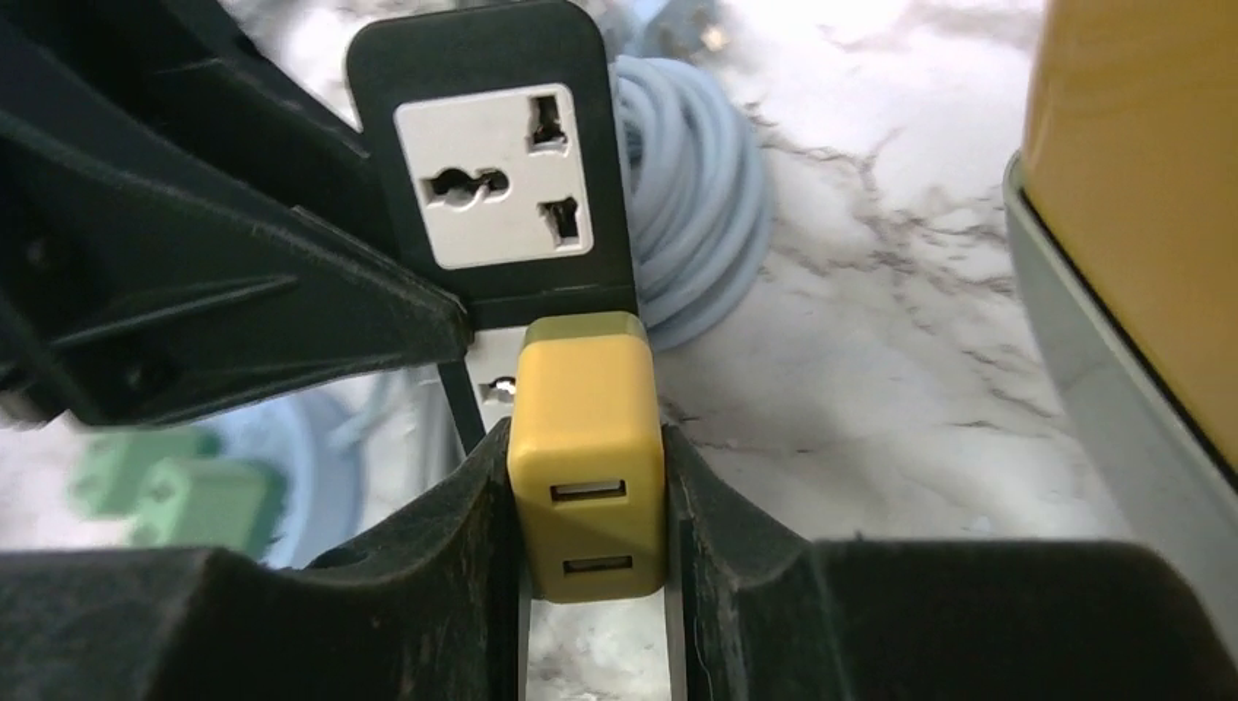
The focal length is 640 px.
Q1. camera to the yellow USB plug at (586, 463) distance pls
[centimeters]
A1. 10.8 centimeters

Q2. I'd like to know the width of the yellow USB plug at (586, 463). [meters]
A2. 0.027 meters

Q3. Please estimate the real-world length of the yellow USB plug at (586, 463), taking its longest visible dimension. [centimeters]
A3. 5.7 centimeters

